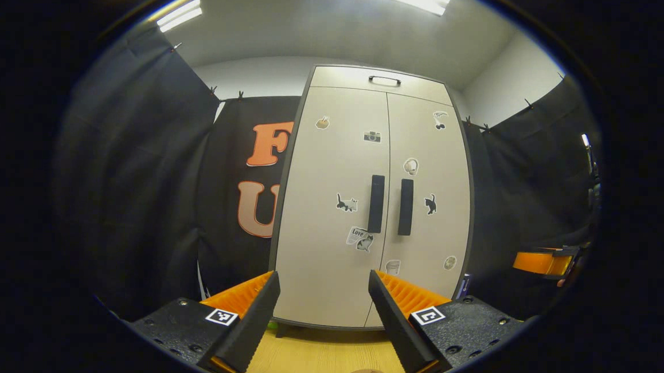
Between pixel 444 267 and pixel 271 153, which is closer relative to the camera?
pixel 444 267

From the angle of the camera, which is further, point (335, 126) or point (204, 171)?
point (204, 171)

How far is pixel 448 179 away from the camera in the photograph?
1.405 feet

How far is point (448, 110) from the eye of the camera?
0.488 m

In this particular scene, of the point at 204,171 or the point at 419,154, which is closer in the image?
the point at 419,154

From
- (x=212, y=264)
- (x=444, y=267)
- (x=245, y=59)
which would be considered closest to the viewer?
(x=444, y=267)

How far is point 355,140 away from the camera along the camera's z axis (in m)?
0.472

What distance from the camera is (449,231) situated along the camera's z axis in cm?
39.7

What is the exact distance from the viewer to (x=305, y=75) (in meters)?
1.255

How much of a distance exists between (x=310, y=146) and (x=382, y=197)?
0.777 ft

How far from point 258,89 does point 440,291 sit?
5.455ft

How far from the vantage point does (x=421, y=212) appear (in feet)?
1.356

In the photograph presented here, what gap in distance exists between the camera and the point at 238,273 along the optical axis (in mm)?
867

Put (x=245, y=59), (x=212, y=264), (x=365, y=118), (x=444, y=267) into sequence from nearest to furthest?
(x=444, y=267)
(x=365, y=118)
(x=212, y=264)
(x=245, y=59)

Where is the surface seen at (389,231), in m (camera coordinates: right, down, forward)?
(0.136, 0.120, 0.408)

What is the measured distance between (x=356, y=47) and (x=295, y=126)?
1585mm

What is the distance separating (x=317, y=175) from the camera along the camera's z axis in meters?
0.454

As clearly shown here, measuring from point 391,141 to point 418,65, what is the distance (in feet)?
5.632

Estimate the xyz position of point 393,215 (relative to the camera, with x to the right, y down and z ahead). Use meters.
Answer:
(0.148, 0.079, 0.417)

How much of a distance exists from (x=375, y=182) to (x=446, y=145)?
275 millimetres

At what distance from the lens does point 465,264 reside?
1.178ft

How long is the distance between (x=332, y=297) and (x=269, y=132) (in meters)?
0.992

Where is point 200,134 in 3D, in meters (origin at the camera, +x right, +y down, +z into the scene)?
(-0.766, -0.344, 0.836)
